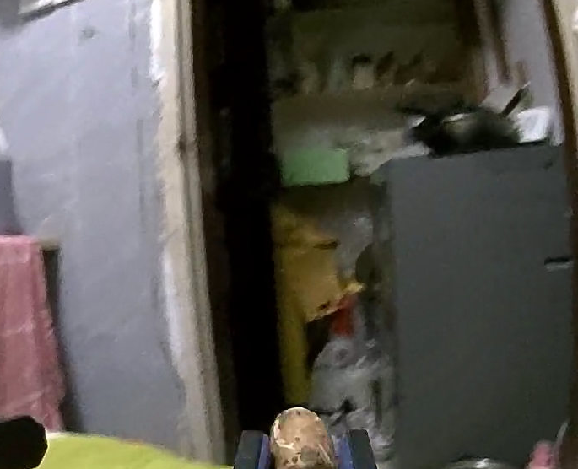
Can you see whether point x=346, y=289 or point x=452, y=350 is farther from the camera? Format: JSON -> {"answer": "point x=346, y=289"}
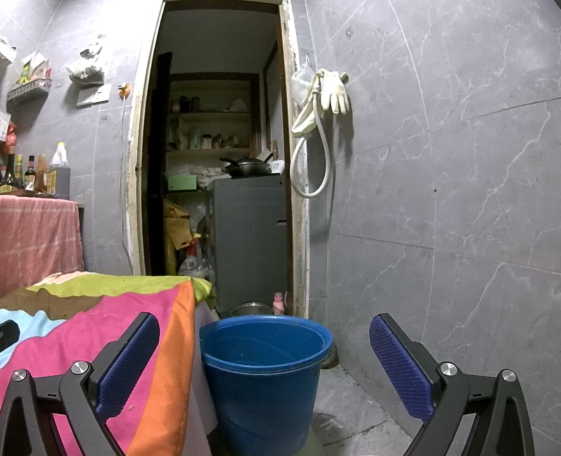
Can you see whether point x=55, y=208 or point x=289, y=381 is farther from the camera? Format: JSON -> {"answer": "point x=55, y=208"}
